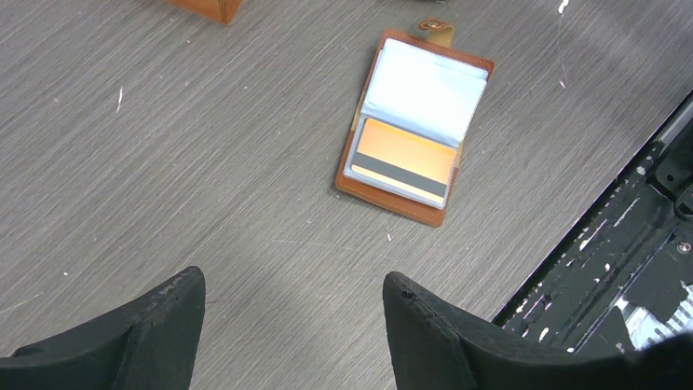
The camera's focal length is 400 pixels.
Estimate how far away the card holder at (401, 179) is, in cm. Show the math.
Physical size ≈ 9.7 cm
Edges: (360, 98), (464, 132)
Size in pixels = √((464 - 360)² + (132 - 98)²) = 109 px
Depth = focal length · physical size / size in pixels = 400 · 9.7 / 109 = 35.6 cm
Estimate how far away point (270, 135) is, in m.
0.363
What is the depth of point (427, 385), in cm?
9.6
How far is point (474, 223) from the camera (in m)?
0.362
